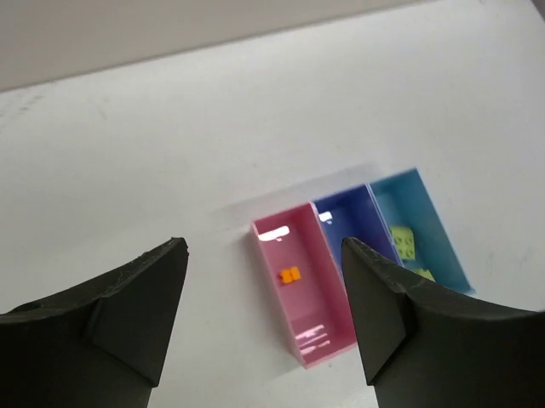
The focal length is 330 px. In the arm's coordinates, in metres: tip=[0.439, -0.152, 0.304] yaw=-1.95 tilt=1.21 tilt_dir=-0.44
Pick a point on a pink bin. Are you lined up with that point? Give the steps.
Pink bin: pixel (303, 275)
Spot straight below the gripper: (236, 290)
Gap right in the image ≈ 0.087 m
Gap up in the image ≈ 0.020 m
Image right, in the arm's axes = (cos(yaw), sin(yaw)) = (cos(-1.95), sin(-1.95)) = (-0.370, -0.929)
Image up, in the arm's axes = (-sin(yaw), cos(yaw)) = (0.929, -0.370)
Move = gap right * image right + gap up * image up = 0.087 * (-0.370, -0.929) + 0.020 * (0.929, -0.370) = (-0.014, -0.088) m
New position = tip + move = (0.439, -0.152) + (-0.014, -0.088) = (0.425, -0.240) m
Distance to move = sqrt((-0.014)^2 + (-0.088)^2) = 0.089 m
Lined up (within 0.02 m)? 0.089 >= 0.02, so no
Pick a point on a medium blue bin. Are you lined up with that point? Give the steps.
Medium blue bin: pixel (405, 206)
Spot straight below the gripper: (236, 290)
Gap right in the image ≈ 0.230 m
Gap up in the image ≈ 0.114 m
Image right, in the arm's axes = (cos(yaw), sin(yaw)) = (cos(-1.95), sin(-1.95)) = (-0.370, -0.929)
Image up, in the arm's axes = (-sin(yaw), cos(yaw)) = (0.929, -0.370)
Move = gap right * image right + gap up * image up = 0.230 * (-0.370, -0.929) + 0.114 * (0.929, -0.370) = (0.021, -0.256) m
New position = tip + move = (0.439, -0.152) + (0.021, -0.256) = (0.460, -0.408) m
Distance to move = sqrt(0.021^2 + (-0.256)^2) = 0.257 m
Lined up (within 0.02 m)? 0.257 >= 0.02, so no
